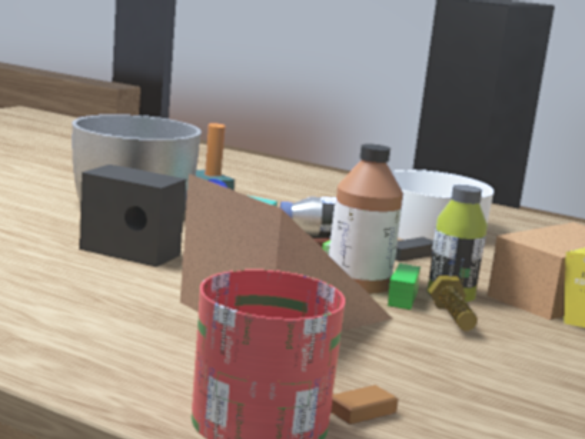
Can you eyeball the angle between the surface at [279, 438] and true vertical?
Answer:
1 degree
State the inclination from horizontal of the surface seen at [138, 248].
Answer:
90 degrees
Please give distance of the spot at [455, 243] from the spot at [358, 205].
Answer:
0.105 metres
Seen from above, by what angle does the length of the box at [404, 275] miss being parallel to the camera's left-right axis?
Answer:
77 degrees
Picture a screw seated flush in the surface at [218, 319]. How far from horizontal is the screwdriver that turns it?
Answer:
0 degrees
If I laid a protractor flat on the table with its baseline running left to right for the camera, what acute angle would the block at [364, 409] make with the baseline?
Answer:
37 degrees
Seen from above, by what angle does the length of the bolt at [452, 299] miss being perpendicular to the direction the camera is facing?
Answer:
85 degrees
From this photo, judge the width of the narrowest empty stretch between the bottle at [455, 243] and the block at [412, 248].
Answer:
0.079 metres
